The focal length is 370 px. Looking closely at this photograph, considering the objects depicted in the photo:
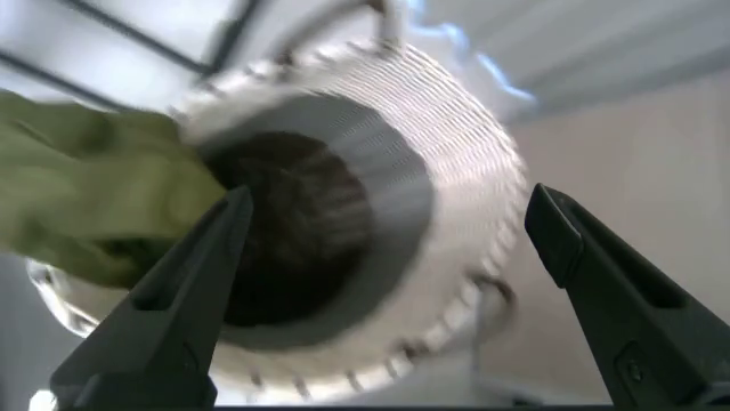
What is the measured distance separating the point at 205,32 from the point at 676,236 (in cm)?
107.9

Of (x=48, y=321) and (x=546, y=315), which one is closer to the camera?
(x=48, y=321)

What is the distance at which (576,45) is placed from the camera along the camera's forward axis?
3.395 feet

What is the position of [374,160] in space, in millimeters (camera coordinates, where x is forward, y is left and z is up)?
(663, -27, 76)

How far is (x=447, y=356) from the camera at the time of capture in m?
0.98

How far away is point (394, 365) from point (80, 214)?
10.66 inches

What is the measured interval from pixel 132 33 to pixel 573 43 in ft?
3.56

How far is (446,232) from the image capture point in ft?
1.88

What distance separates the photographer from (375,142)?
620 millimetres

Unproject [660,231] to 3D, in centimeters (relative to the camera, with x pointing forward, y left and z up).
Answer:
(82.2, -68.3, -6.5)

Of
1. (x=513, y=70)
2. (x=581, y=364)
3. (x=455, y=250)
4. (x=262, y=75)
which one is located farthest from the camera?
(x=513, y=70)

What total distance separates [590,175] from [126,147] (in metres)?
1.08

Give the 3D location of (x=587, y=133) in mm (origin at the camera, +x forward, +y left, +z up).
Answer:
(1027, -642, 196)

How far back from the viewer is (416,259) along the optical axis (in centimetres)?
56.3

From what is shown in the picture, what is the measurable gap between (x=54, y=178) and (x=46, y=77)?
559 mm

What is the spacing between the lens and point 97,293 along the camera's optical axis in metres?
0.27

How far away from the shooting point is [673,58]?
99.6cm

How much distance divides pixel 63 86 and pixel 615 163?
1.19 metres

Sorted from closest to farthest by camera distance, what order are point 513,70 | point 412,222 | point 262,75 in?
point 262,75 < point 412,222 < point 513,70

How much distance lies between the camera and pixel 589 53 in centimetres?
105.0

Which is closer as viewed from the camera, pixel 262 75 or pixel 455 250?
pixel 262 75

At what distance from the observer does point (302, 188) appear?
76.7 cm
